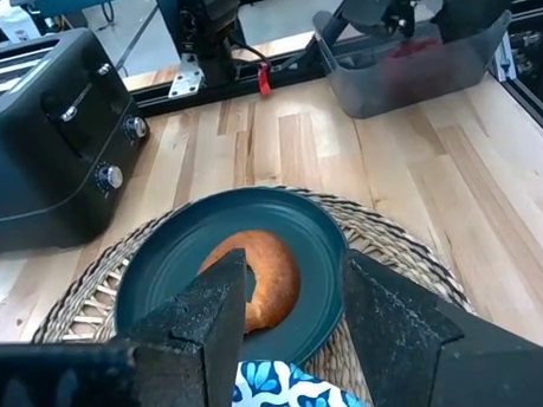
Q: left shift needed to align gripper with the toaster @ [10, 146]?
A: Yes.
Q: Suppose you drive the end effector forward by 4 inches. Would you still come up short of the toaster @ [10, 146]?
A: Yes.
